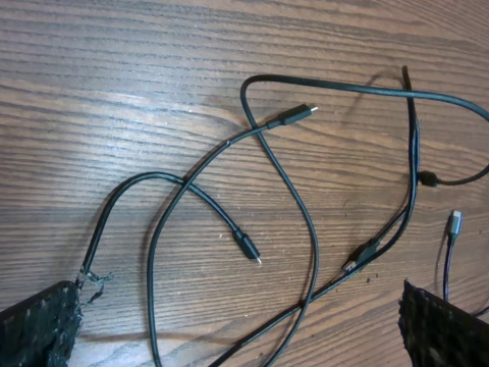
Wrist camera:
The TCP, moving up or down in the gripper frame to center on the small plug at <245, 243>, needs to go 8.2 centimetres down.
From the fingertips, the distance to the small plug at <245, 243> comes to 16.3 centimetres.
